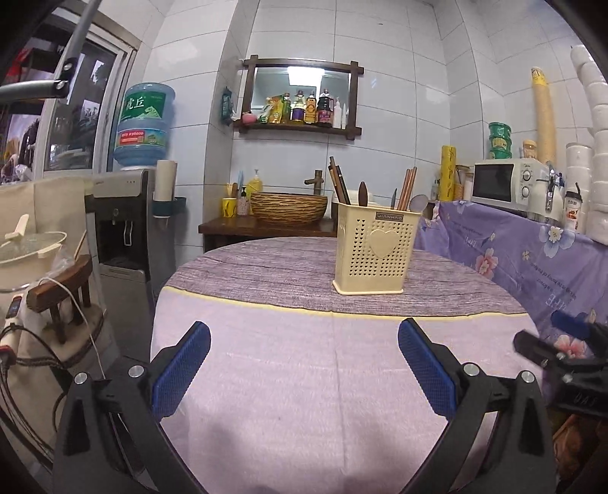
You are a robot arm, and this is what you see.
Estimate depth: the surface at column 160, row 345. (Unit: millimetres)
221 millimeters
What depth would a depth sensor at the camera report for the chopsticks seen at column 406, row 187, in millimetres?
436 millimeters
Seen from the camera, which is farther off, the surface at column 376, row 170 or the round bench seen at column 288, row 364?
The surface at column 376, row 170
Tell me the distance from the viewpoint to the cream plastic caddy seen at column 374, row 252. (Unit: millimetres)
382 millimeters
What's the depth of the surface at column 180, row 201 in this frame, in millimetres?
887 millimeters
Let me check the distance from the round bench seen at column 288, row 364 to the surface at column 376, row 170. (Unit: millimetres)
1392 millimeters
